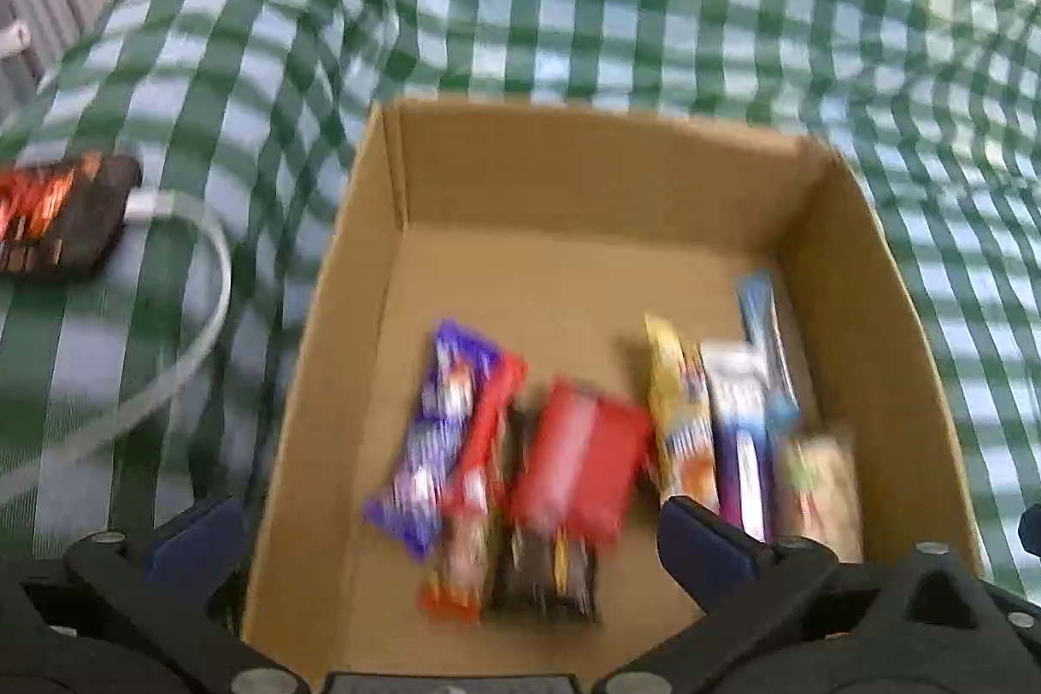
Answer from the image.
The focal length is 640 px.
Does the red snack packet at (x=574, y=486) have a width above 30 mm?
yes
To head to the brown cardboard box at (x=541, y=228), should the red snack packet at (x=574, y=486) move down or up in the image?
up
